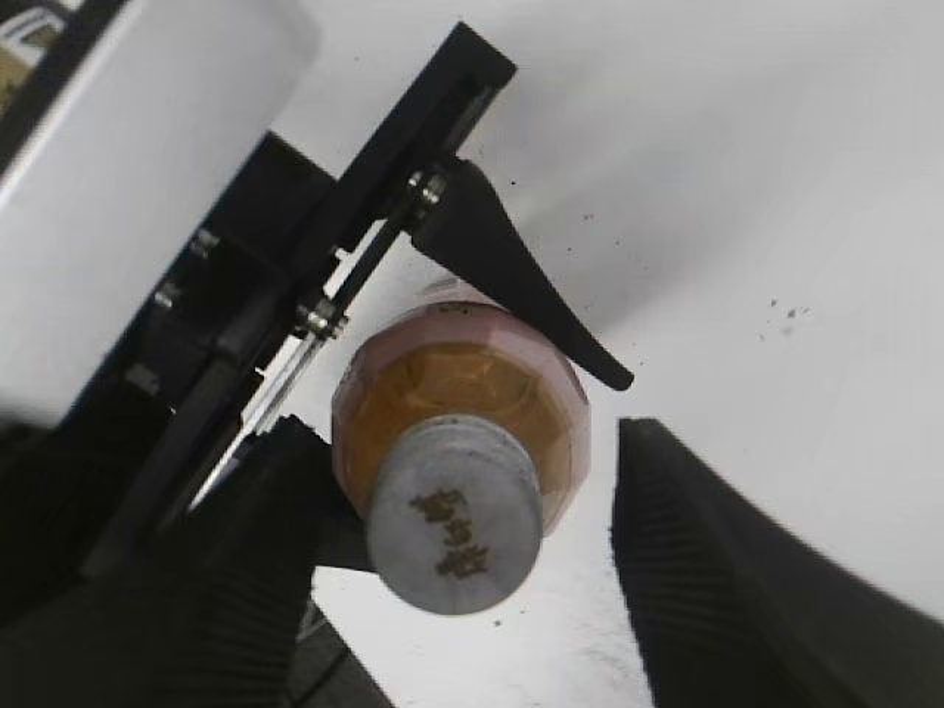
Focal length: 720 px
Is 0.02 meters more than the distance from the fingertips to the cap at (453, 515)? yes
